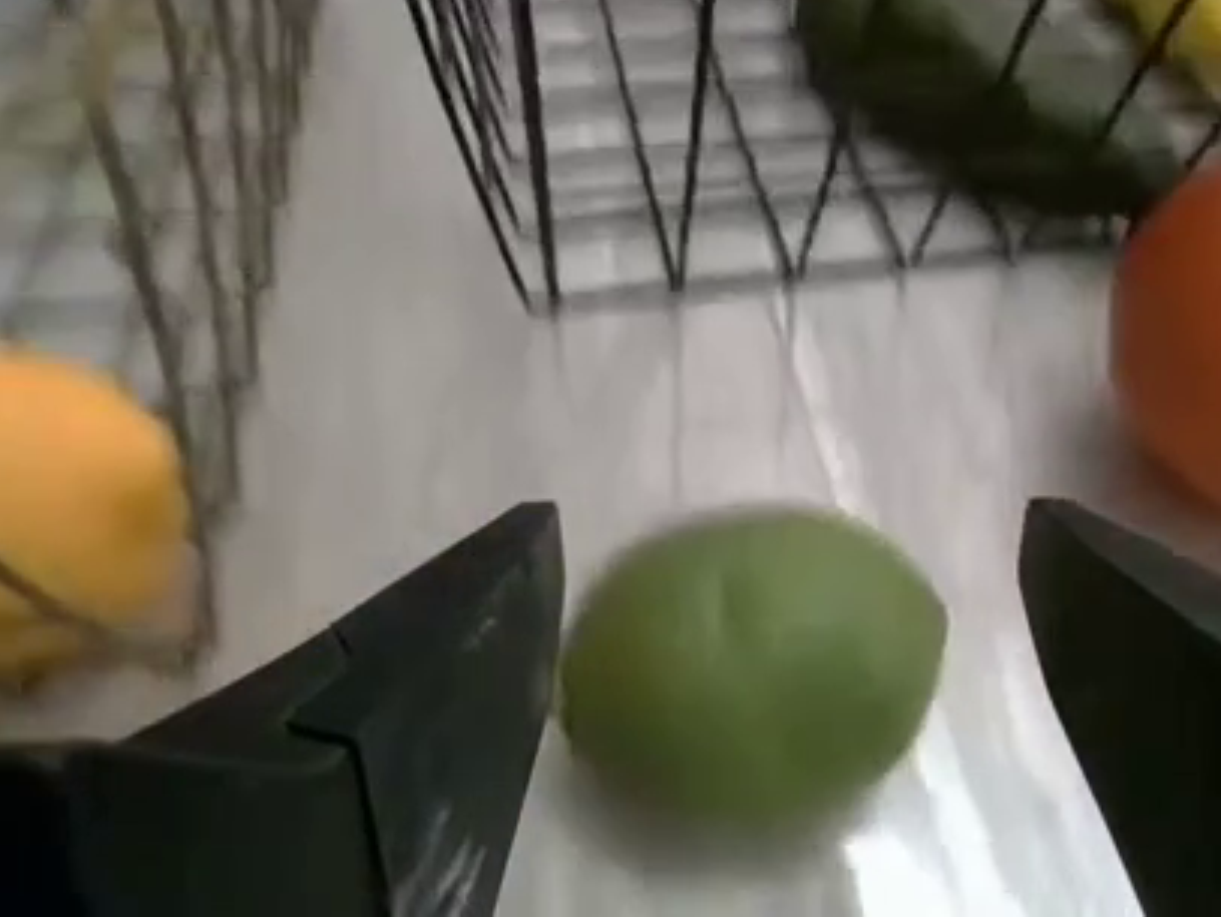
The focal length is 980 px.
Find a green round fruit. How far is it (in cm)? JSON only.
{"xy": [747, 677], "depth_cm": 13.5}
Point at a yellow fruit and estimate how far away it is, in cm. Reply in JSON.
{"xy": [1, 434], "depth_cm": 14.3}
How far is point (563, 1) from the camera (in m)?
0.324
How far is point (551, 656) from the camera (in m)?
0.100
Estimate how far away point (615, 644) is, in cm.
14.3
